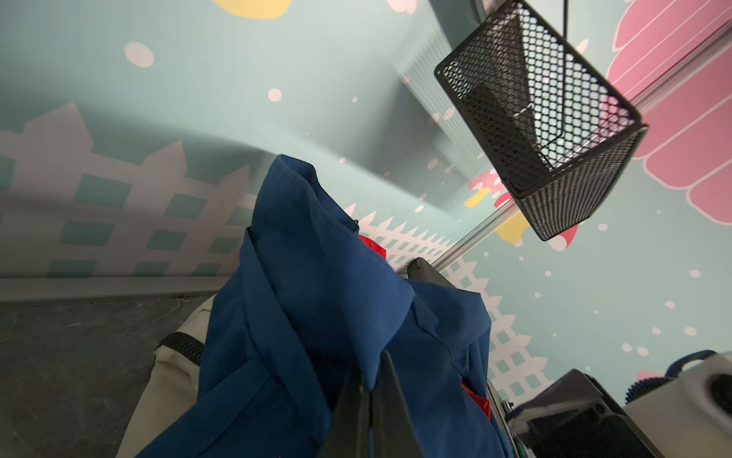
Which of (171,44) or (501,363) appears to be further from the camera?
(501,363)

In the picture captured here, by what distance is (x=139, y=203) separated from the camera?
0.233 metres

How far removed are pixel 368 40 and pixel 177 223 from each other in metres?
0.257

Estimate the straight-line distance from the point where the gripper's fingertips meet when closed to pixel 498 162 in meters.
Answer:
0.178

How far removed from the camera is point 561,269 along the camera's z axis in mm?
711

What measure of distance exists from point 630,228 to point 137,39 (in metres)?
0.945

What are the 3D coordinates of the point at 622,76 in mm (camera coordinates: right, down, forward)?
(541, -292, 544)

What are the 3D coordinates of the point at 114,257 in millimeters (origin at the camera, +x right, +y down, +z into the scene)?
(-259, 34, 259)

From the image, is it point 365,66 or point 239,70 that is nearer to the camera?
point 239,70

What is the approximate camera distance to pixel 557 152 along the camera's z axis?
183 mm

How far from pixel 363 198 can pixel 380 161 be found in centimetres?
6.9

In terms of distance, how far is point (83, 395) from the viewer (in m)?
0.196

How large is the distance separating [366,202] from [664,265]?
0.732m

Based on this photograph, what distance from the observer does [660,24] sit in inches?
18.50

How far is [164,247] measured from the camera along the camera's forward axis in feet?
0.927

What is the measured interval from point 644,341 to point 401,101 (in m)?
0.783

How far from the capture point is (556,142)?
185mm

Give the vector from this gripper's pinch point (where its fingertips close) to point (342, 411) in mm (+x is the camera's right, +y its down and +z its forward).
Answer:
(-7, -4, -28)

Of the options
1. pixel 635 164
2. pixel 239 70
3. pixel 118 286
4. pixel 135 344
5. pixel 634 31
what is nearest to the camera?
pixel 239 70

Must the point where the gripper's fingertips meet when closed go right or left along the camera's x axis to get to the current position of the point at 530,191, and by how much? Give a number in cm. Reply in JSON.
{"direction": "right", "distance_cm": 11.9}

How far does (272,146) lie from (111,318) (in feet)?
0.697

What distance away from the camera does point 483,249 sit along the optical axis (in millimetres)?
837

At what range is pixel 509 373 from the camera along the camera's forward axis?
743 millimetres

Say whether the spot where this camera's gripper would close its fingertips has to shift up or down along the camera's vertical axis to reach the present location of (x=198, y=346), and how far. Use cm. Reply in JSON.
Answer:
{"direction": "down", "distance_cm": 4.6}

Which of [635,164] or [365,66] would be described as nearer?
[365,66]

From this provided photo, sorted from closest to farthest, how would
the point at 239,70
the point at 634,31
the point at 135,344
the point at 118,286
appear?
1. the point at 239,70
2. the point at 135,344
3. the point at 118,286
4. the point at 634,31

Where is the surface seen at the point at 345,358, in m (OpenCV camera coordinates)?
(-0.009, 0.051, 0.102)
